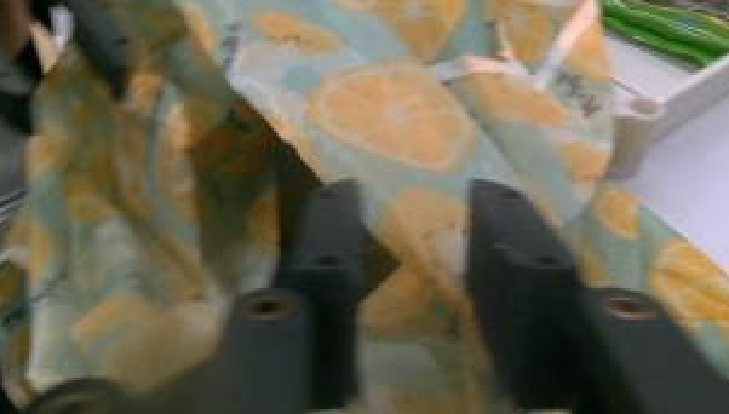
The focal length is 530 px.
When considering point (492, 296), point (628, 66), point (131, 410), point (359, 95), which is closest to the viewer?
point (131, 410)

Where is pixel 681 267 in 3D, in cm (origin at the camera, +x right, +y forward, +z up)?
(12.0, 19.7, -2.3)

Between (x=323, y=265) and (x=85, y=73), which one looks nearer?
(x=323, y=265)

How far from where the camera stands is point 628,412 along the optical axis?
56 millimetres

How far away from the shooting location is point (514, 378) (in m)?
0.081

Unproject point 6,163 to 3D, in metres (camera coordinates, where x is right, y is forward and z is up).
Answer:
(-1.015, 1.483, 0.124)

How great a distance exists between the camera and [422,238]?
0.405 feet

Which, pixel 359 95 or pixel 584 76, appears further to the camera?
pixel 584 76

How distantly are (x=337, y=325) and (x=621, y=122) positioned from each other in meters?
0.197

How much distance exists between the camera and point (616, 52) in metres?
0.323

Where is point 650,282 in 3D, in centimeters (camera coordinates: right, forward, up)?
(10.8, 19.8, -2.8)

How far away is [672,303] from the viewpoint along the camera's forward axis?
190mm

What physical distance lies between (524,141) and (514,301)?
4.42 inches

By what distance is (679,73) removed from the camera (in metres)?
0.302

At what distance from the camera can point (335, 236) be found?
8.7cm

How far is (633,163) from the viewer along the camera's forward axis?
9.65 inches

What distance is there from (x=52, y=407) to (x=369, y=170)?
8.9 centimetres

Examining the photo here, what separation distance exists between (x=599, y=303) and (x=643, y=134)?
189mm

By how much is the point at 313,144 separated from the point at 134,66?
0.116 meters

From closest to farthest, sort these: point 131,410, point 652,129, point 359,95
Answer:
point 131,410 → point 359,95 → point 652,129

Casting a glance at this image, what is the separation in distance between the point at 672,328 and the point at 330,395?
0.163ft

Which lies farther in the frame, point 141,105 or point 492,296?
point 141,105

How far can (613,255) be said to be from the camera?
0.685ft
